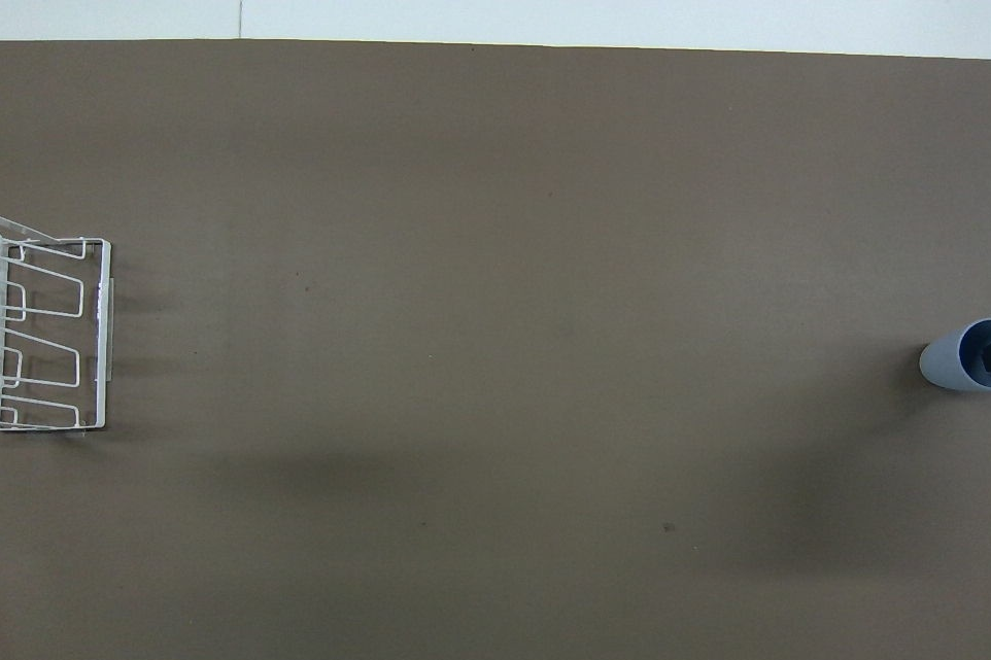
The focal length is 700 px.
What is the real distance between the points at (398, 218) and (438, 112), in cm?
14.5
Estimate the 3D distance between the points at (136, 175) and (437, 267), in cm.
39.4
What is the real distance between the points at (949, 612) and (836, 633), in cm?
13.8
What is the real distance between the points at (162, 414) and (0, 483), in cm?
20.7
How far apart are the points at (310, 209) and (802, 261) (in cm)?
61.6
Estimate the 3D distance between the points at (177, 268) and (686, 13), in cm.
70.9
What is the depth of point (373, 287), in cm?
85.8
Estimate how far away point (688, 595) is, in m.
0.832
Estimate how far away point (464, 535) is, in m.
0.837
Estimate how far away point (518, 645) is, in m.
0.823
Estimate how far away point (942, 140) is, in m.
0.880
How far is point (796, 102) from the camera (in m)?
0.885
